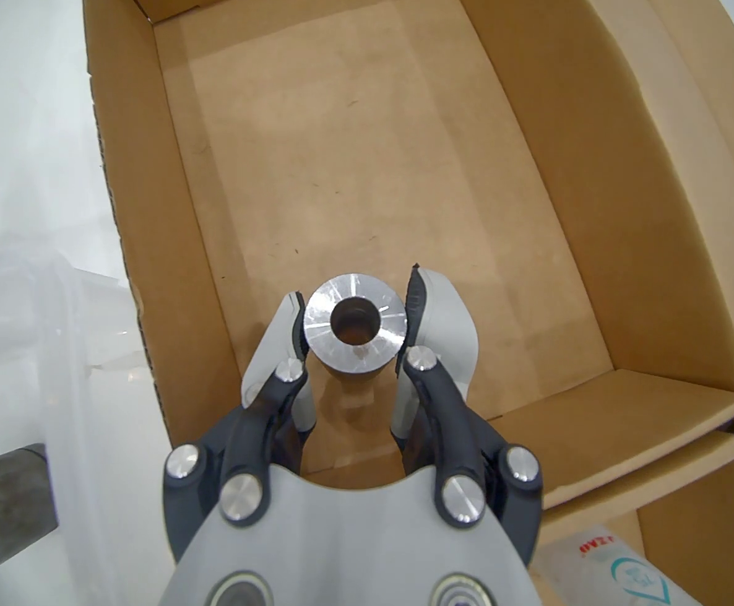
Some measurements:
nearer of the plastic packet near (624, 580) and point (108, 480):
plastic packet near (624, 580)
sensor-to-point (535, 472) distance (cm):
7
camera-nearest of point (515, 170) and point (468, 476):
point (468, 476)
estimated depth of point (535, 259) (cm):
17
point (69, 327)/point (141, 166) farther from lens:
point (69, 327)
